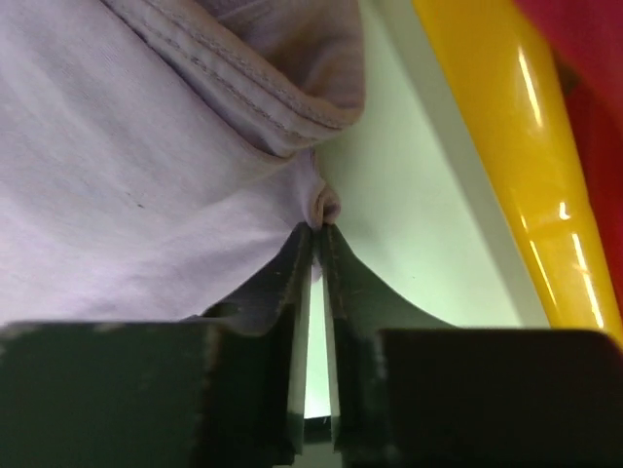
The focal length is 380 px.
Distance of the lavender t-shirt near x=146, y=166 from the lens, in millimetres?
155 millimetres.
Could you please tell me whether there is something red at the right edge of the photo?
Yes, there is something red at the right edge of the photo.
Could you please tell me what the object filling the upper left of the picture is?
It is a piece of pale lavender fabric with a stitched hem, which looks like a garment.
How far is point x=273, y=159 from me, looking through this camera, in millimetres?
147 millimetres.
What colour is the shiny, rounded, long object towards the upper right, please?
The shiny, rounded object is yellow.
